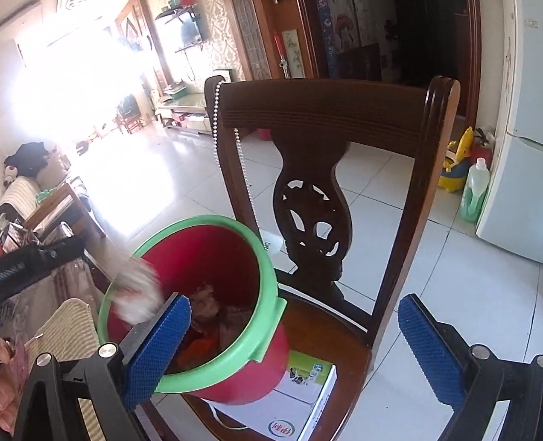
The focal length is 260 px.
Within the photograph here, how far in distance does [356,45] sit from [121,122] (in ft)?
14.007

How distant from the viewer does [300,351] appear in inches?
20.53

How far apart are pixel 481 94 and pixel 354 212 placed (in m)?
1.108

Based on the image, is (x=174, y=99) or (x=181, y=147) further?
(x=174, y=99)

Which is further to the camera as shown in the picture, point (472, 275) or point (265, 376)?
point (472, 275)

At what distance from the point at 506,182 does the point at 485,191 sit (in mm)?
247

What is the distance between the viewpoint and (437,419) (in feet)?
1.934

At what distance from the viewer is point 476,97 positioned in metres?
1.080

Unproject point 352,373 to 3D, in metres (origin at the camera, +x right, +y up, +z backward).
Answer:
(0.166, -0.326, -0.471)

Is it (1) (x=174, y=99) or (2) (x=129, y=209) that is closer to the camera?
(2) (x=129, y=209)

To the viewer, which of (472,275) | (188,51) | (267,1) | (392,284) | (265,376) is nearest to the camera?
(265,376)

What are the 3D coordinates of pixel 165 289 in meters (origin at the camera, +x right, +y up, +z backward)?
(-0.182, -0.116, -0.411)

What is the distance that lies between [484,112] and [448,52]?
2022 mm

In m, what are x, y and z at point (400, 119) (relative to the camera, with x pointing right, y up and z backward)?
(0.148, 0.119, -0.264)

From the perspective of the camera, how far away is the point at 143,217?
6.578 feet

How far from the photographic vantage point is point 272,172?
1.941 meters

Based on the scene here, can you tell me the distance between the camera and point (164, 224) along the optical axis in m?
1.832

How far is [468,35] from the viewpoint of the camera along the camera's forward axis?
0.881 meters

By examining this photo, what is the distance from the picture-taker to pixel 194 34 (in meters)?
2.332

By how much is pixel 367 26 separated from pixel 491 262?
2508mm

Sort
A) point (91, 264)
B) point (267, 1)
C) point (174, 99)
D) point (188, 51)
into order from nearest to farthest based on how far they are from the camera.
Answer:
point (91, 264)
point (267, 1)
point (188, 51)
point (174, 99)

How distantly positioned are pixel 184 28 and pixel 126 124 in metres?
2.517

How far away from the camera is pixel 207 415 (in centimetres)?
46.1
